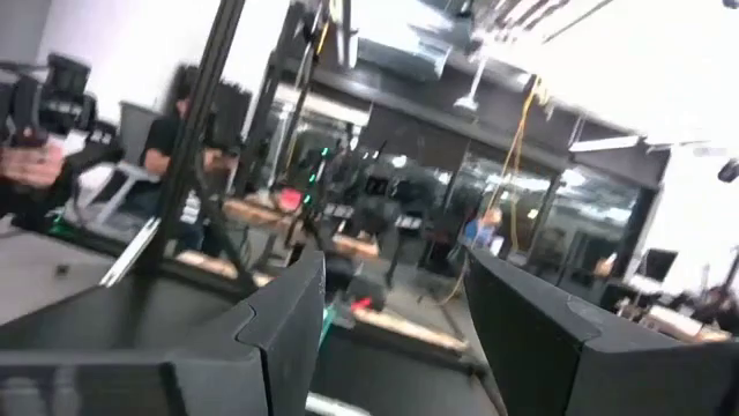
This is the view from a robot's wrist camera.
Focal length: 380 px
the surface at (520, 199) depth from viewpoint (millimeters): 4450
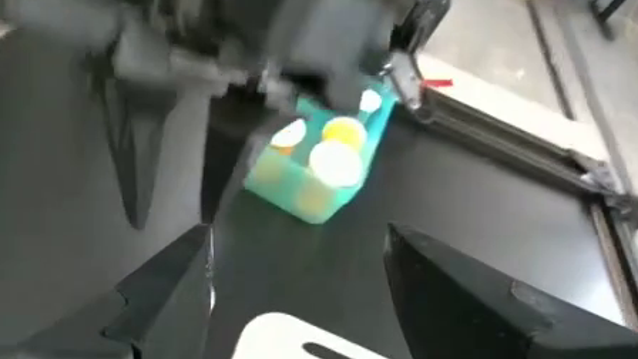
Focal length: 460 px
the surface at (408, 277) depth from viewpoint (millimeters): 97
